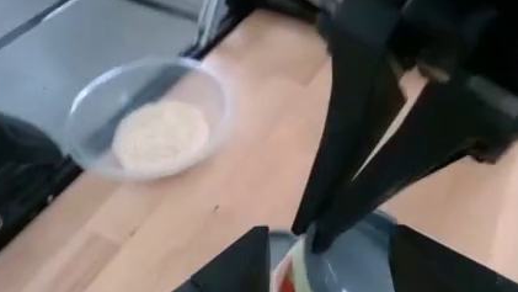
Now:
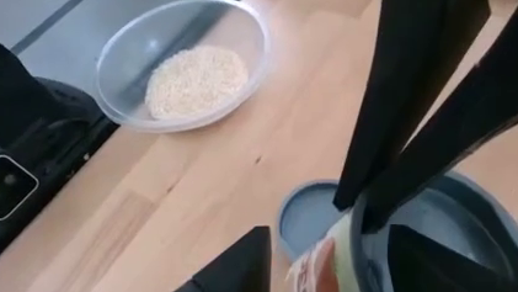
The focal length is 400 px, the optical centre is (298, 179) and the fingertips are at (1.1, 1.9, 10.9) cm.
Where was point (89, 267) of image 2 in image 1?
out of view
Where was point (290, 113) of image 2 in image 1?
[246, 168]
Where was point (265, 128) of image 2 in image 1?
[222, 180]
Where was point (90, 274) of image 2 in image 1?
out of view
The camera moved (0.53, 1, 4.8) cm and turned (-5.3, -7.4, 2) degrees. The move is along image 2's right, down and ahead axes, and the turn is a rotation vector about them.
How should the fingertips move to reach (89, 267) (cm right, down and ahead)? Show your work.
In image 1: out of view, so can't triangulate
Depth ~ 29.8 cm
Right of the camera ~ -15.8 cm
Down from the camera ~ 6.7 cm
Offset = (right, down, depth) - fingertips = (-15.8, 6.7, 29.8) - (1.1, 1.9, 10.9) = (-16.9, 4.8, 18.9) cm
Is that point where the fingertips would close? no
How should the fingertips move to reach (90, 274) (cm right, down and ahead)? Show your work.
In image 1: out of view, so can't triangulate
Depth ~ 29.6 cm
Right of the camera ~ -15.6 cm
Down from the camera ~ 7.1 cm
Offset = (right, down, depth) - fingertips = (-15.6, 7.1, 29.6) - (1.1, 1.9, 10.9) = (-16.7, 5.2, 18.7) cm
Is that point where the fingertips would close? no
